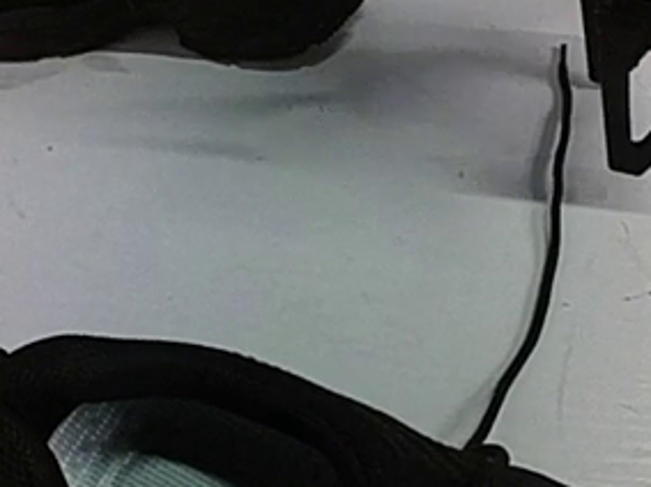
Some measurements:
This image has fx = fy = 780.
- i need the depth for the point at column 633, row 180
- approximately 0.322 m
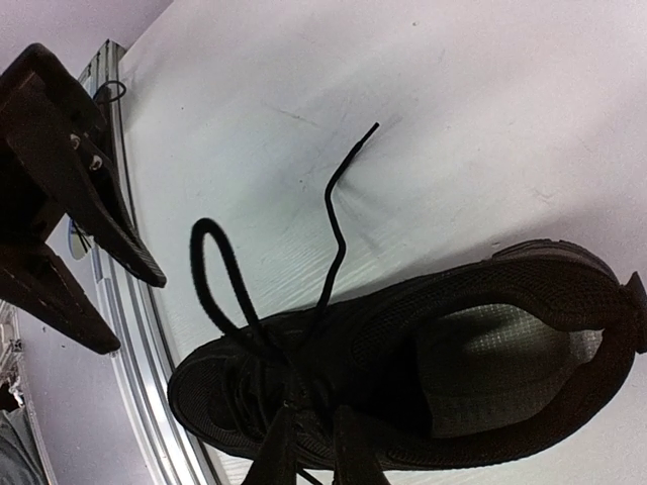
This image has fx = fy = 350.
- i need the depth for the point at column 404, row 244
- approximately 0.209 m
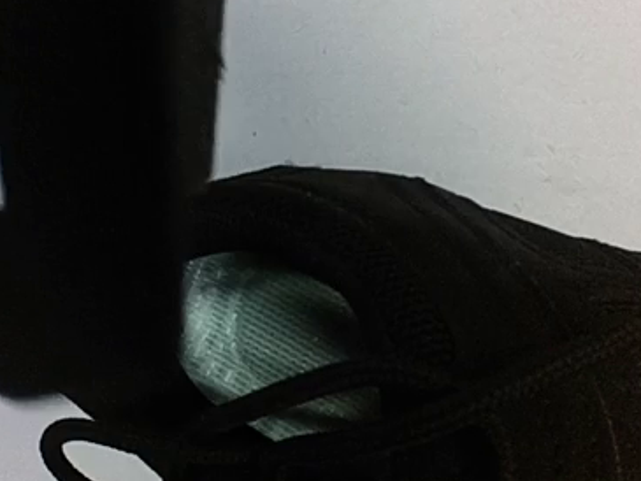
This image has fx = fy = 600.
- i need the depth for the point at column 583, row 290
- approximately 0.095 m
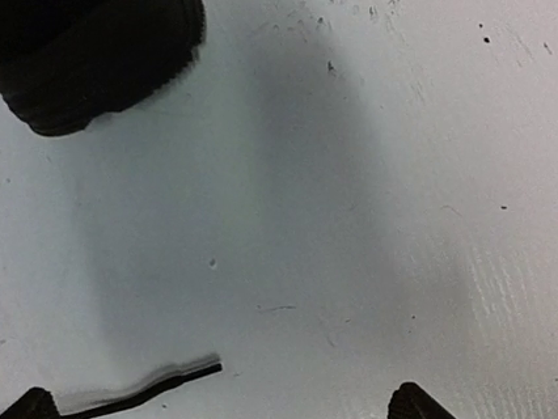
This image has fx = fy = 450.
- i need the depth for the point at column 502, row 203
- approximately 0.159 m
